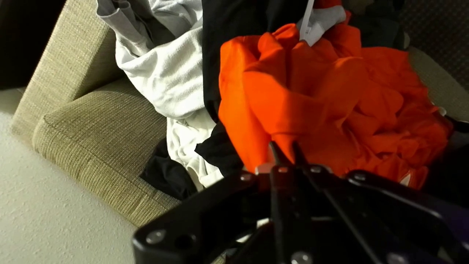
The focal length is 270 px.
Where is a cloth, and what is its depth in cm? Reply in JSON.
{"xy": [165, 173], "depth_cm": 56.0}
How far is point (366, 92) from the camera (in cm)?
47.3
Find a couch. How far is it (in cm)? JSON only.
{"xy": [87, 121], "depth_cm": 58.5}
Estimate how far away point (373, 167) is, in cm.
47.0
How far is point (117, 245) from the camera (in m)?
0.628
